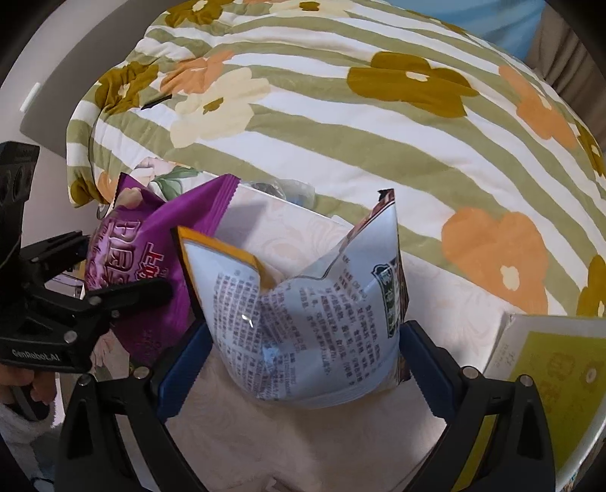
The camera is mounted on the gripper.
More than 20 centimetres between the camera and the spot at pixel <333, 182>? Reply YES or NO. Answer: YES
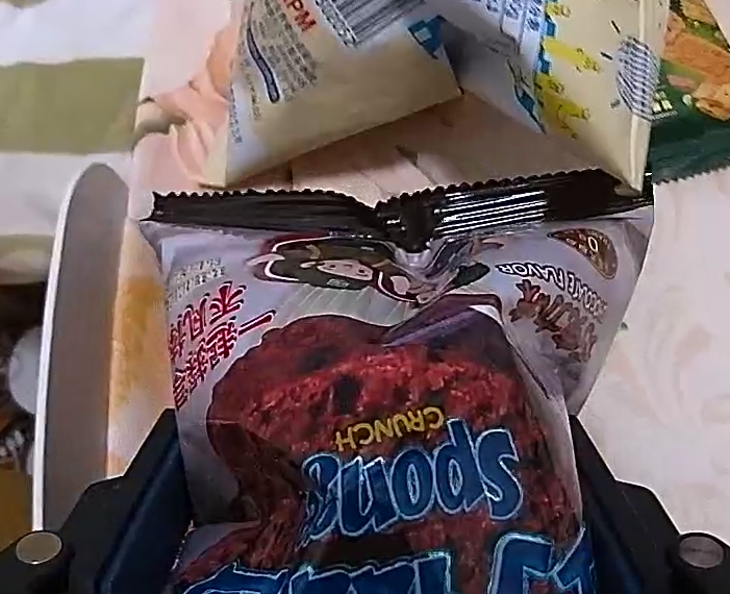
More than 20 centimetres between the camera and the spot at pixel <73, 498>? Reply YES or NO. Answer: NO
